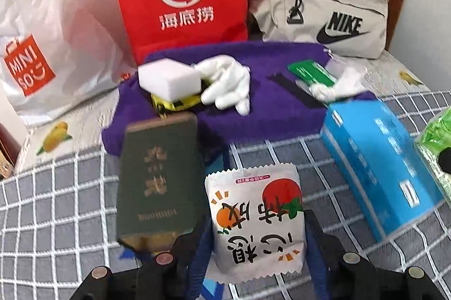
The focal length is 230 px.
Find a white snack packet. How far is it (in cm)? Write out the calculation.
Position in the image: (257, 219)
Edges: (212, 226), (304, 220)
Apparent size = √((304 - 212)² + (226 - 220)²) = 92 px
Real size ≈ 4.4 cm
Distance from the camera = focal length × real size / apparent size = 230 × 4.4 / 92 = 11.0 cm
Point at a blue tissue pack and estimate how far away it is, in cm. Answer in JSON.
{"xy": [379, 164], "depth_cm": 19.7}
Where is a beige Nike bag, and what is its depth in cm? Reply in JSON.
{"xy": [327, 17], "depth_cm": 37.0}
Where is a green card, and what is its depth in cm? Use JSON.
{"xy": [311, 74], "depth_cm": 35.4}
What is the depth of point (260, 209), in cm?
10.7
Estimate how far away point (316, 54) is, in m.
0.387
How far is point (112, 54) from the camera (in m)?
0.311
